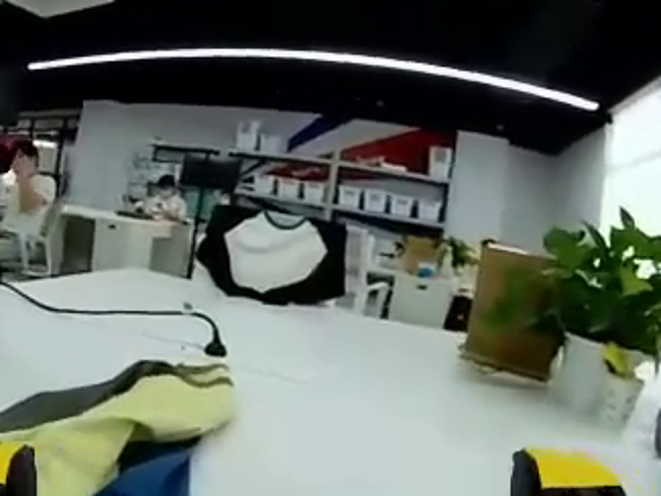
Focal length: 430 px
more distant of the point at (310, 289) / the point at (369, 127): point at (369, 127)
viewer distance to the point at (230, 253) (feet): 4.3
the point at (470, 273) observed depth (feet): 10.5
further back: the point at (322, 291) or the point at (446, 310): point at (446, 310)
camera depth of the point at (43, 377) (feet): 1.4
